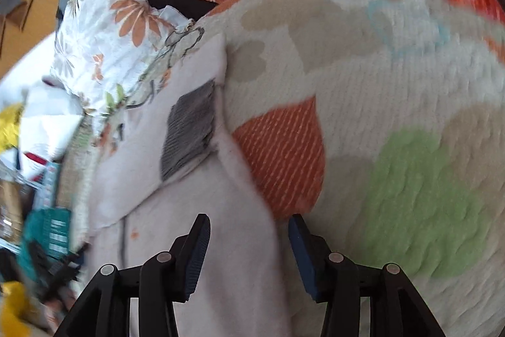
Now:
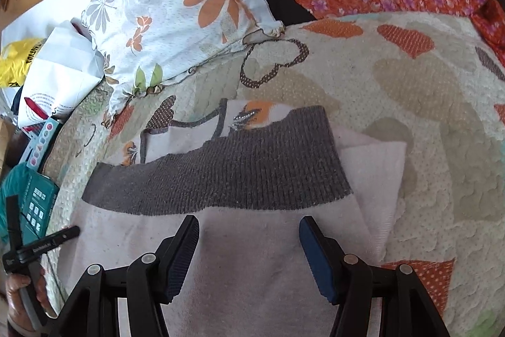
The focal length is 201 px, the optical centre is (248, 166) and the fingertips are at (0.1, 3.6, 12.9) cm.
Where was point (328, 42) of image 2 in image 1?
[216, 18]
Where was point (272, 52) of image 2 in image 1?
[184, 43]
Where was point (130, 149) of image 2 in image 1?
[113, 142]
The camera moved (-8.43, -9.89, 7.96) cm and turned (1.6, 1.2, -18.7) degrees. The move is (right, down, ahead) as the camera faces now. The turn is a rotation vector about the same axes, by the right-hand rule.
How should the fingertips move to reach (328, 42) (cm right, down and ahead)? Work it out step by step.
Match in image 1: (216, 18)
Lens distortion: too large to triangulate
Depth by eye ≈ 21.8 cm
Right of the camera ≈ 10.7 cm
Down from the camera ≈ -16.7 cm
From the fingertips = (right, down, depth) - fingertips = (10.7, -16.7, 21.8) - (0.1, 3.6, 12.9) = (10.6, -20.3, 8.9) cm
Would the fingertips close on that exact spot? no
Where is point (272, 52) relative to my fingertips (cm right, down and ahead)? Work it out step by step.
Match in image 1: (184, 43)
Lens distortion: too large to triangulate
Depth by eye ≈ 25.3 cm
Right of the camera ≈ 3.4 cm
Down from the camera ≈ -16.2 cm
From the fingertips = (right, down, depth) - fingertips = (3.4, -16.2, 25.3) - (0.1, 3.6, 12.9) = (3.3, -19.8, 12.4) cm
Would the fingertips close on that exact spot? no
